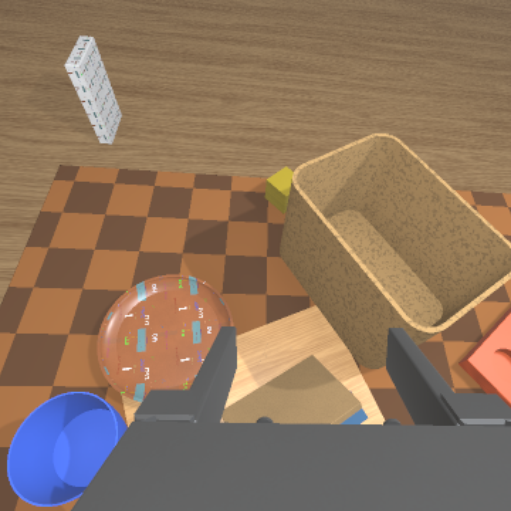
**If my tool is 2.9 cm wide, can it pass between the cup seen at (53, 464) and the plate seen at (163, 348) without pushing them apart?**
no

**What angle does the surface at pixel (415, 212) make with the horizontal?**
90 deg

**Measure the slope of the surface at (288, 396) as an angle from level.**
38 deg

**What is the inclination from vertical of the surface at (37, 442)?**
8 deg

